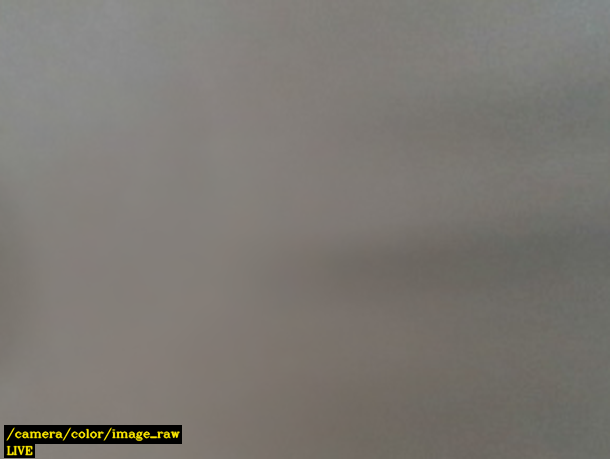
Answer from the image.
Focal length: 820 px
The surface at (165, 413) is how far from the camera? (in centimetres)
58.9 cm.
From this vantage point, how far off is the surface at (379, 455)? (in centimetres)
60.6 cm.
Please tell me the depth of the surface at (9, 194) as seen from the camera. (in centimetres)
55.2 cm.
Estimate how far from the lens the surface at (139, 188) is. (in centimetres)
55.8 cm.
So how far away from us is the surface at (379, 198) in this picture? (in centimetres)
57.1 cm.
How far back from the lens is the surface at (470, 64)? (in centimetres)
55.8 cm.
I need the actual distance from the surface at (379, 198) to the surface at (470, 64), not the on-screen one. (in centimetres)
10.7 cm.
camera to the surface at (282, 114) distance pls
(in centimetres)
55.6 cm.
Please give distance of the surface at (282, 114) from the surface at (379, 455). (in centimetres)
25.8 cm.
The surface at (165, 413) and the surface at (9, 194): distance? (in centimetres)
19.4 cm.
